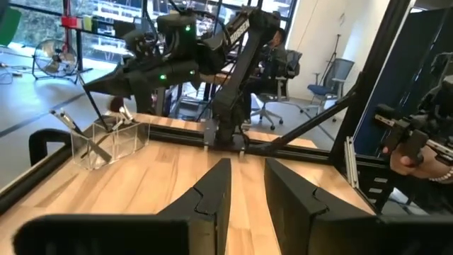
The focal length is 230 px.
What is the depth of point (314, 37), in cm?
388.8
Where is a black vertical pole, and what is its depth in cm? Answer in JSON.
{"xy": [350, 123], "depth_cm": 67.7}
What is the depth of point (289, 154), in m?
0.717
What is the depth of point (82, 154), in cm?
49.1
